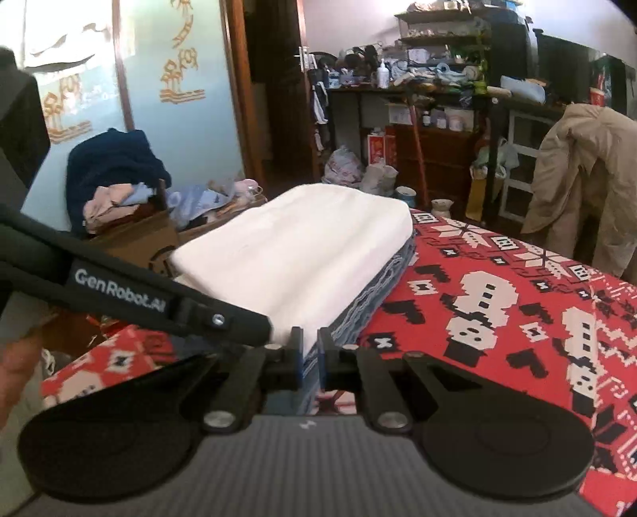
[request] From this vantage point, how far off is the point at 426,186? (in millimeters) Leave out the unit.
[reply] 1614
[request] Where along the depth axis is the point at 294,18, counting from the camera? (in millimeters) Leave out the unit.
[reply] 1500
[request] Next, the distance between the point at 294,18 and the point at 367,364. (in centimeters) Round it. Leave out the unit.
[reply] 221
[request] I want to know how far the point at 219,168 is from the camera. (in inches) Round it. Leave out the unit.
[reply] 64
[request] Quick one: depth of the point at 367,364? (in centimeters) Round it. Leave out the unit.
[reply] 8
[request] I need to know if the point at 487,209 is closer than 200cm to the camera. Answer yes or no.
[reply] yes
